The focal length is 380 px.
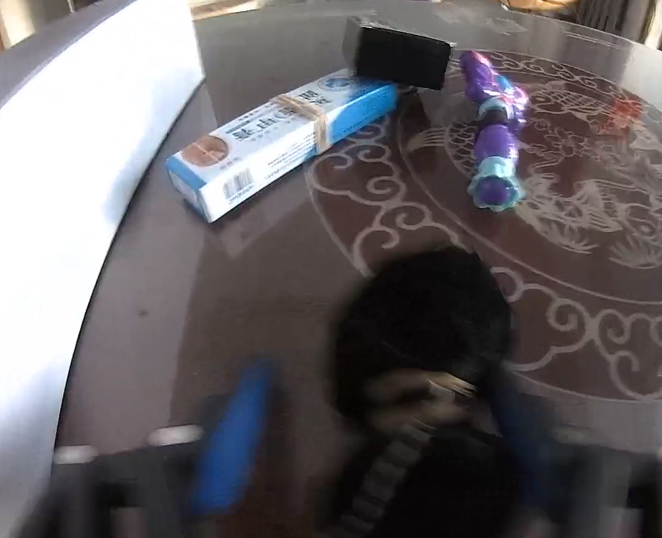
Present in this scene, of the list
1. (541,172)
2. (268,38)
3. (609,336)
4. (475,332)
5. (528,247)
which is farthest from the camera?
(268,38)

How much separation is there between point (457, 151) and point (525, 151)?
0.046 m

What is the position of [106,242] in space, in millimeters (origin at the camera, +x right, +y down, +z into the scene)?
(-122, -13, 177)

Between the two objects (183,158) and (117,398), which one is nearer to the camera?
(117,398)

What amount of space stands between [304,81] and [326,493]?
273 millimetres

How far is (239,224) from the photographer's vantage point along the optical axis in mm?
183

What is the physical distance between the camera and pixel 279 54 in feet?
1.017

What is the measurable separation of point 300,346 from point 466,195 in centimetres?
11.3

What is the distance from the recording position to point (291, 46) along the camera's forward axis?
1.051ft

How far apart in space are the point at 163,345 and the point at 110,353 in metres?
0.029

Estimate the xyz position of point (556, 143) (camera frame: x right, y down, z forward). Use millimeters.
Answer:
(147, -83, 206)

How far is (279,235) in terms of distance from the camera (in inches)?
6.92

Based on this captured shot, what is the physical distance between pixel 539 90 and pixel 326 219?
22.3 cm

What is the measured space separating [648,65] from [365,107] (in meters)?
0.464

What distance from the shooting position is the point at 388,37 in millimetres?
183

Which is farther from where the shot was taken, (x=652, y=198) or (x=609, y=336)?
(x=652, y=198)

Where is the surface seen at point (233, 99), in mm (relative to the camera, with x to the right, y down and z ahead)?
(-77, -128, 262)

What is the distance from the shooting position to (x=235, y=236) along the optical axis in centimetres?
17.8

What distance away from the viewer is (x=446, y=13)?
38.2 centimetres

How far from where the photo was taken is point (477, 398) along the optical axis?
0.334 feet

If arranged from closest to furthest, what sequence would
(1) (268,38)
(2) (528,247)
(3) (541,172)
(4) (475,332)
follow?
1. (4) (475,332)
2. (2) (528,247)
3. (3) (541,172)
4. (1) (268,38)

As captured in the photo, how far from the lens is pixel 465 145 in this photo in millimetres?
206

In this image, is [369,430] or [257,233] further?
[257,233]
